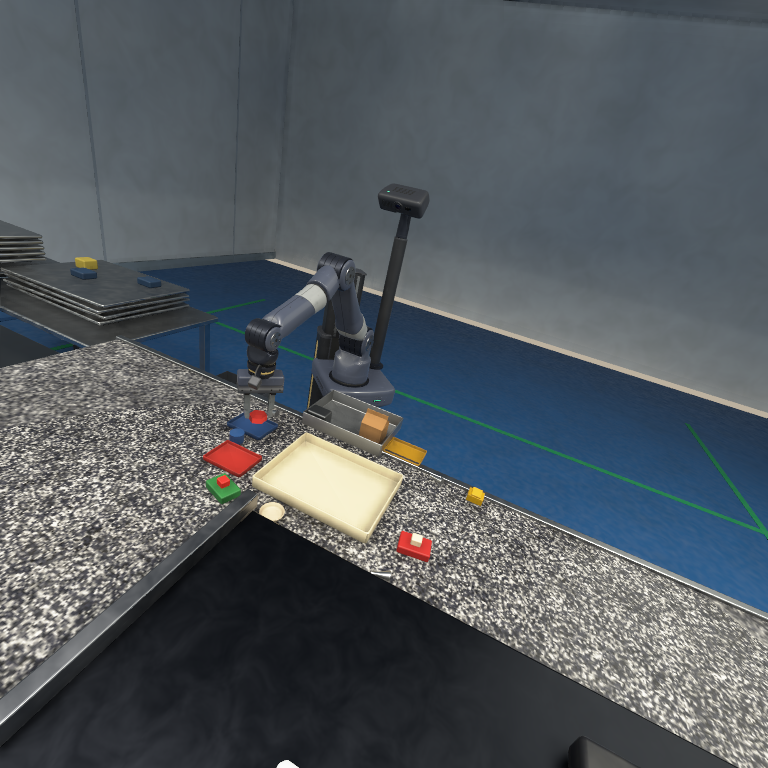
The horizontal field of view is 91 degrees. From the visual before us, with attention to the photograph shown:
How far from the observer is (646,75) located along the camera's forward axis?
4.54 m

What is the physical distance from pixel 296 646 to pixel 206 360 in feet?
5.91

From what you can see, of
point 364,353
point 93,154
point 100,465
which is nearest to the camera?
point 100,465

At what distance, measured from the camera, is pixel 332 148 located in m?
6.22

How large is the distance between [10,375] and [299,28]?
23.465ft

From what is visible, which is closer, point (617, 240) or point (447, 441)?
point (447, 441)

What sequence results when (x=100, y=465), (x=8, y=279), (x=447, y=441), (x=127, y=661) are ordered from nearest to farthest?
(x=127, y=661), (x=100, y=465), (x=8, y=279), (x=447, y=441)

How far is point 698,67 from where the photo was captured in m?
4.36

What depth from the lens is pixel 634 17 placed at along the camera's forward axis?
14.475 feet

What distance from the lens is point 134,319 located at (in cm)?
178.4

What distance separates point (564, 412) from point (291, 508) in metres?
3.54

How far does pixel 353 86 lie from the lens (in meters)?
5.78

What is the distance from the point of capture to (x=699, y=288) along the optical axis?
504.8 centimetres

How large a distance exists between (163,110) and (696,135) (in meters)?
6.41

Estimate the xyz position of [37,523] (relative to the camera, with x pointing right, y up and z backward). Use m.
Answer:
(-0.677, -0.273, -0.739)

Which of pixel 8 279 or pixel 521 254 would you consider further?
pixel 521 254

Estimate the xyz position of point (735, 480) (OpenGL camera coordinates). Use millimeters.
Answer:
(3060, -840, -3291)

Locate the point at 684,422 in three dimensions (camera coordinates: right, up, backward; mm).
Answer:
(3379, -433, -4251)

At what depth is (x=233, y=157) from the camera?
223.53 inches

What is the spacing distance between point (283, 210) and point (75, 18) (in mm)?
3571

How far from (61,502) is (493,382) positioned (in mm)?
3813

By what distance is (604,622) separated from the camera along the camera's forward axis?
810 mm

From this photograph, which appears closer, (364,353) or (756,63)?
(364,353)
